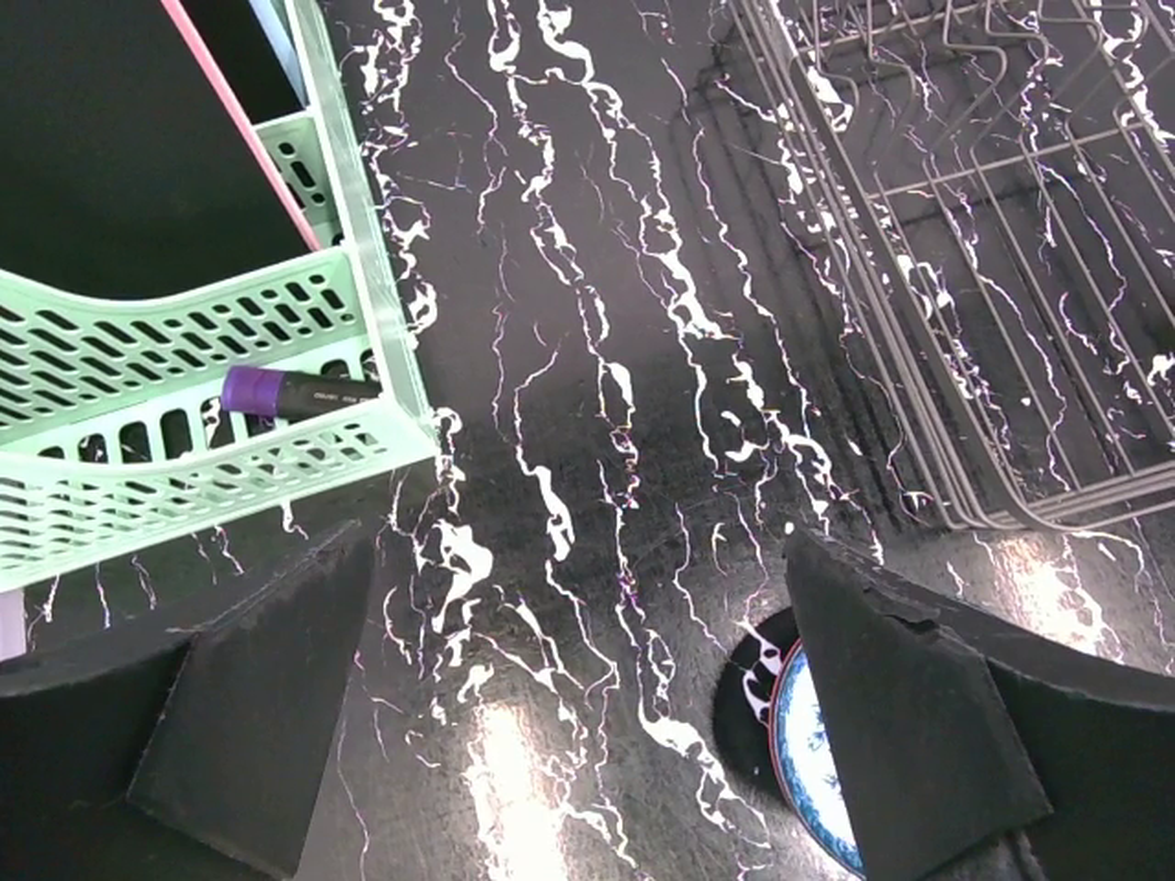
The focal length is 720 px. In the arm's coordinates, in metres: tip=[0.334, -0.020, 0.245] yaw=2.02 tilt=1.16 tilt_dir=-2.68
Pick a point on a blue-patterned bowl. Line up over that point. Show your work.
Blue-patterned bowl: pixel (801, 753)
Going straight down, the gripper lands at: (597, 614)
Error right in the picture ≈ 0.089 m
Error up in the picture ≈ -0.062 m
Picture right, in the arm's axes = (cos(yaw), sin(yaw)) = (cos(2.02), sin(2.02)) = (-0.434, 0.901)
Picture up, in the arm's axes = (-sin(yaw), cos(yaw)) = (-0.901, -0.434)
Move = error right × picture right + error up × picture up = 0.089 × (-0.434, 0.901) + (-0.062) × (-0.901, -0.434) = (0.017, 0.107) m
Goal = tip + move = (0.334, -0.020) + (0.017, 0.107) = (0.351, 0.087) m
Length of the move = √(0.017² + 0.107²) = 0.108 m
Lined up before moving (within 0.02 m)? 0.108 ≥ 0.02, so no
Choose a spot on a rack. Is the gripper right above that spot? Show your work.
Rack: pixel (156, 439)
Going straight down, the gripper lands at: (597, 614)
Error right in the picture ≈ -0.249 m
Error up in the picture ≈ 0.093 m
Picture right, in the arm's axes = (cos(yaw), sin(yaw)) = (cos(2.02), sin(2.02)) = (-0.434, 0.901)
Picture up, in the arm's axes = (-sin(yaw), cos(yaw)) = (-0.901, -0.434)
Move = error right × picture right + error up × picture up = -0.249 × (-0.434, 0.901) + 0.093 × (-0.901, -0.434) = (0.024, -0.265) m
Goal = tip + move = (0.334, -0.020) + (0.024, -0.265) = (0.358, -0.285) m
Length of the move = √(0.024² + (-0.265)²) = 0.266 m
Lined up (within 0.02 m)? 0.266 ≥ 0.02, so no
